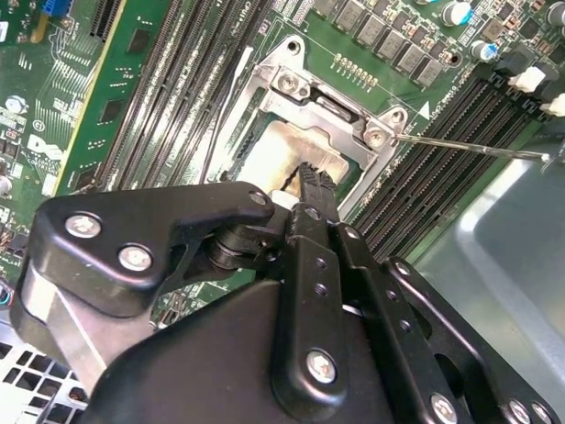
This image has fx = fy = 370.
1. What's the depth to the spot at [469, 58]? I need it in inches. Just the number.
6.0
2. The spot at [469, 58] is how far from the spot at [146, 229]? I need it in inches. Just the number.
5.9
3. Which one's nearer, the spot at [189, 67] or the spot at [516, 392]?
spot at [516, 392]
4. distance camera the spot at [294, 173]
I need it in inches. Just the number.
6.7
